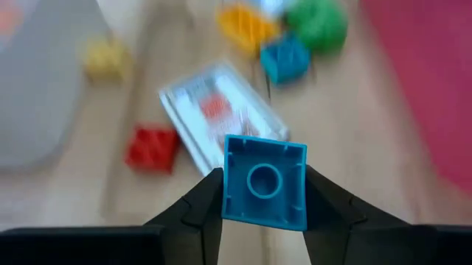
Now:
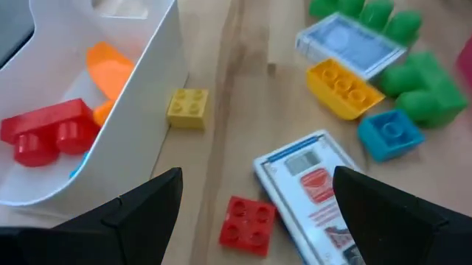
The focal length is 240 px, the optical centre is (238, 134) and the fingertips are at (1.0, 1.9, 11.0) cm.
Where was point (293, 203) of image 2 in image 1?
[188, 121]
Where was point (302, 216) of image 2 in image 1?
[196, 131]
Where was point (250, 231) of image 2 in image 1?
[151, 152]
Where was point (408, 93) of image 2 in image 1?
[303, 22]
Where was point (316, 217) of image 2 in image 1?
[207, 129]
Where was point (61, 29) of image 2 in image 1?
out of view
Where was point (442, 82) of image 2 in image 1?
[327, 6]
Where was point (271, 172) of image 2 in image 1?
[172, 99]
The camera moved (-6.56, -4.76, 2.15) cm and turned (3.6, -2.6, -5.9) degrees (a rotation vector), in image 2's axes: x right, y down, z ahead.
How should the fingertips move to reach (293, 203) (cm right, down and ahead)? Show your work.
Match in image 1: (188, 121)
Lens distortion: small
Corrected for the turn = (188, 121) rotated by (-3.6, 2.6, 5.9) degrees = (200, 132)
Shift in x = 200 − 293 = -93 px
Pixels from centre = 200 − 238 = -38 px
Depth = (focal length × move right − pixels from centre × move ahead) / shift = (240 × (-6.56) − (-38) × 2.15) / (-93) = (-1574.4 − (-81.7)) / (-93) = -1492.7 / (-93) = 16.1 cm
Right of the camera = (x − centre x) × depth / focal length = (293 − 238) × 16.1 / 240 = 3.7 cm
Down from the camera = (y − centre y) × depth / focal length = (203 − 134) × 16.1 / 240 = 4.6 cm
Offset = (right, down, depth) − fingertips = (3.7, 4.6, 16.1) − (1.0, 1.9, 11.0) = (2.7, 2.7, 5.1) cm
If I closed now, would that point be between the fingertips? no
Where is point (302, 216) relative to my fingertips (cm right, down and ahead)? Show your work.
Match in image 1: (196, 131)
Lens distortion: small
Corrected for the turn = (196, 131) rotated by (-3.6, 2.6, 5.9) degrees = (207, 142)
Shift in x = 207 − 302 = -95 px
Pixels from centre = 207 − 238 = -31 px
Depth = (focal length × move right − pixels from centre × move ahead) / shift = (240 × (-6.56) − (-31) × 2.15) / (-95) = (-1574.4 − (-66.65)) / (-95) = -1507.75 / (-95) = 15.9 cm
Right of the camera = (x − centre x) × depth / focal length = (302 − 238) × 15.9 / 240 = 4.2 cm
Down from the camera = (y − centre y) × depth / focal length = (216 − 134) × 15.9 / 240 = 5.4 cm
Offset = (right, down, depth) − fingertips = (4.2, 5.4, 15.9) − (1.0, 1.9, 11.0) = (3.2, 3.5, 4.9) cm
If I closed now, would that point be between the fingertips? no
